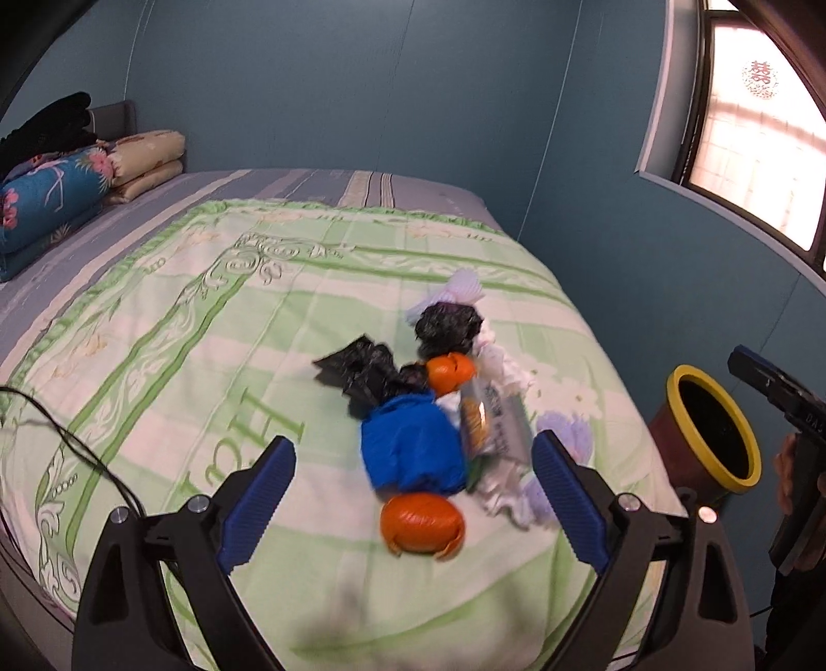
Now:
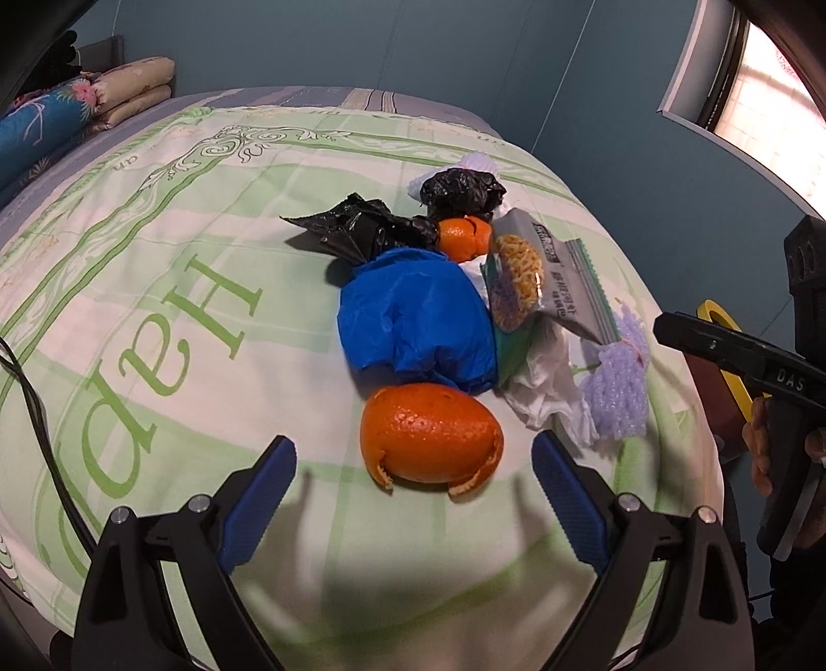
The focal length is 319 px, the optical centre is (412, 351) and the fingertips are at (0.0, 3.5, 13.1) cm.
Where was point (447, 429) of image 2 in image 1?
[431, 520]
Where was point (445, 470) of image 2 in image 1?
[431, 543]
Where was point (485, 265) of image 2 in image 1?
[459, 405]
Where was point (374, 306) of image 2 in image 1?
[384, 446]
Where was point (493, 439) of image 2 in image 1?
[459, 525]
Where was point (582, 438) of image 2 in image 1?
[523, 519]
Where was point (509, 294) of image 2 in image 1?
[469, 438]
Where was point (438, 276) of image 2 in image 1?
[424, 423]
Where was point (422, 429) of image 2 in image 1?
[416, 521]
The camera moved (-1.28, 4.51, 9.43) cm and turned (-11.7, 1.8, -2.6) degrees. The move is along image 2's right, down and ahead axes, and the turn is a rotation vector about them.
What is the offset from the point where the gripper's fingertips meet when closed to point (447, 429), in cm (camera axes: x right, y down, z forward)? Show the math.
In image 1: (431, 520)
Lens distortion: significant, but it mostly cancels in the depth
Corrected for the turn = (431, 520) rotated by (11.7, -1.8, 2.6) degrees = (414, 444)
Parallax in x = 414 - 447 = -33 px
Pixels from centre = 414 - 412 = 2 px
Depth = (focal length · move right - pixels from centre · move ahead) / parallax = (319 · (-1.28) - 2 · 9.43) / (-33) = (-408.32 - 18.86) / (-33) = -427.18 / (-33) = 12.9 cm
Right of the camera ≈ 1.5 cm
Down from the camera ≈ 3.3 cm
Offset = (right, down, depth) - fingertips = (1.5, 3.3, 12.9) - (0.0, 3.5, 13.1) = (1.5, -0.2, -0.2) cm
Between the fingers? yes
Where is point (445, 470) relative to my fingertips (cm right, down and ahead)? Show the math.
In image 1: (431, 543)
Lens distortion: significant, but it mostly cancels in the depth
Corrected for the turn = (431, 543) rotated by (11.7, -1.8, 2.6) degrees = (413, 463)
Parallax in x = 413 - 445 = -32 px
Pixels from centre = 413 - 412 = 1 px
Depth = (focal length · move right - pixels from centre · move ahead) / parallax = (319 · (-1.28) - 1 · 9.43) / (-32) = (-408.32 - 9.43) / (-32) = -417.75 / (-32) = 13.1 cm
Right of the camera ≈ 1.4 cm
Down from the camera ≈ 5.1 cm
Offset = (right, down, depth) - fingertips = (1.4, 5.1, 13.1) - (0.0, 3.5, 13.1) = (1.4, 1.6, 0.0) cm
Between the fingers? maybe
